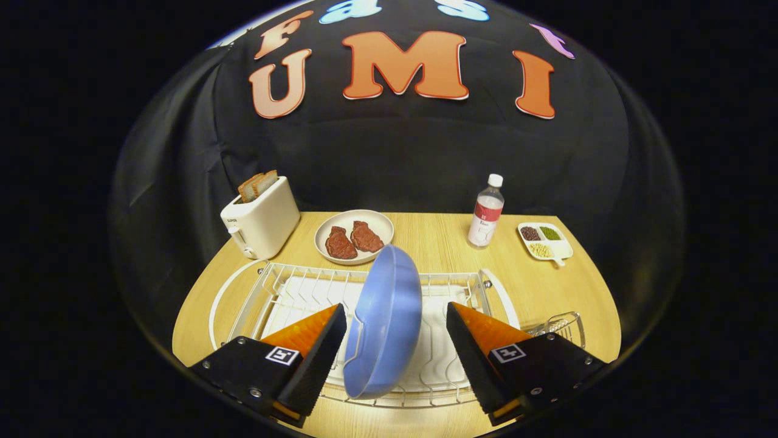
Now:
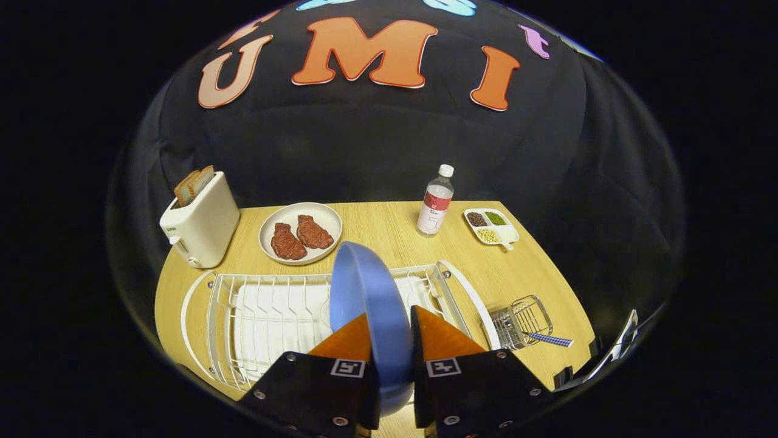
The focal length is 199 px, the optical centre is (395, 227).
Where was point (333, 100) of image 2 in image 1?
[386, 113]
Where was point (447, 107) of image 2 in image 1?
[495, 117]
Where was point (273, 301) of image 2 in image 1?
[314, 293]
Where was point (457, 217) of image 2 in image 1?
[511, 231]
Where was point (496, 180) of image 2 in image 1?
[553, 194]
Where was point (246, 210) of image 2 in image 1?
[306, 214]
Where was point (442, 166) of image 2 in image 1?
[491, 176]
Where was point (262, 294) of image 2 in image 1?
[305, 284]
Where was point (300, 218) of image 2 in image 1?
[355, 223]
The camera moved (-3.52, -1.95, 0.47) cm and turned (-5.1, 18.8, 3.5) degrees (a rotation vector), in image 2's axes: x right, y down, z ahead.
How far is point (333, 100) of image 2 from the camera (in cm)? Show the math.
Same point in image 1: (386, 113)
Lens distortion: too large to triangulate
Estimated depth ≈ 39.9 cm
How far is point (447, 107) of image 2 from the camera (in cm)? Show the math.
Same point in image 1: (495, 117)
Lens distortion: too large to triangulate
Estimated depth ≈ 45.6 cm
